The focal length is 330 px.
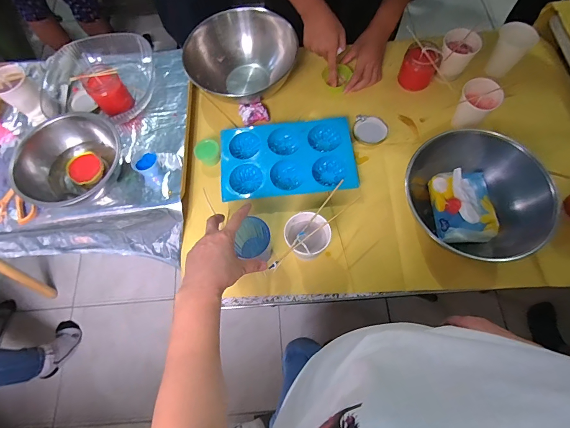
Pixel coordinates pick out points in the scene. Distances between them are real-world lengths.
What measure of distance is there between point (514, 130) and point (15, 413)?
164.9 cm

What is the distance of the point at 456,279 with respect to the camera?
578mm

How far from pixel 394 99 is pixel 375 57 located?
9.6 cm

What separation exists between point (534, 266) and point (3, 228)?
98.8cm

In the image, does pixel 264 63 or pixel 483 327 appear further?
pixel 264 63

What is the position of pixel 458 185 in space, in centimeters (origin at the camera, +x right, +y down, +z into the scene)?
(30.3, -4.9, 58.2)

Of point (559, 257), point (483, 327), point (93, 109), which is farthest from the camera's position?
point (93, 109)

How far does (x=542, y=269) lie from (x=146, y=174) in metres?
0.73

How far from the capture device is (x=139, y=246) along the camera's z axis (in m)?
0.70

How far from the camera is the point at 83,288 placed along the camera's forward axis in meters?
1.29

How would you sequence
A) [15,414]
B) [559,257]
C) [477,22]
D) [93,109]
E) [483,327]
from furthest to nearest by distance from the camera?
[477,22] → [15,414] → [93,109] → [559,257] → [483,327]

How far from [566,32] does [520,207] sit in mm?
434

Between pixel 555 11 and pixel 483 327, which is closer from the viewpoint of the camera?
pixel 483 327

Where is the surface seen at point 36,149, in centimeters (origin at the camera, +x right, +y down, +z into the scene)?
(-43.5, -11.2, 58.2)

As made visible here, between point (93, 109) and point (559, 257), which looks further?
point (93, 109)

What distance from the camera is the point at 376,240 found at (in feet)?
2.01

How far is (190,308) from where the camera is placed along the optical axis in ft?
1.30

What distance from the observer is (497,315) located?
1175 millimetres

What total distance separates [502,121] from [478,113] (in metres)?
0.13

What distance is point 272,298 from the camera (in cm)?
58.7

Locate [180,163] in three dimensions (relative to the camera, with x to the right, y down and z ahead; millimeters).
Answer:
(-204, -98, 646)

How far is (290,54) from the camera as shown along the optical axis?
712mm

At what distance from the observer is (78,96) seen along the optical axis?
2.346 ft
